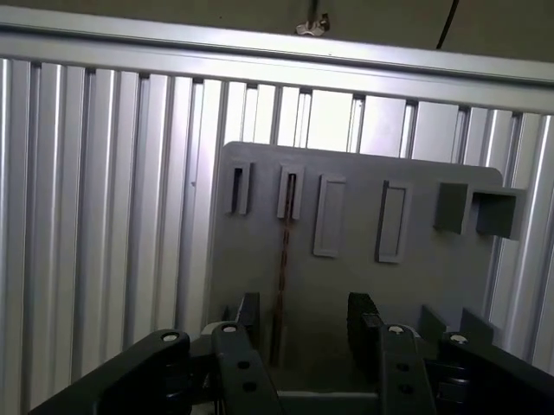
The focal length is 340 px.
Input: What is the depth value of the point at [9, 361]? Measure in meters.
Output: approx. 0.268 m
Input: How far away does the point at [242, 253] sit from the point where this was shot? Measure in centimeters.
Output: approx. 25.2 cm
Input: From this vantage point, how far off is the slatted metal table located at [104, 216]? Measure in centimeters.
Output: approx. 25.8 cm
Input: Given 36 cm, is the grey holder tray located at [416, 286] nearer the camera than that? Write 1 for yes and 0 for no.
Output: 1
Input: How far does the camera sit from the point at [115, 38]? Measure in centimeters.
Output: approx. 24.6 cm
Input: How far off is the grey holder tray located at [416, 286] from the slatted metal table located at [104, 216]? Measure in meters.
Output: approx. 0.241 m
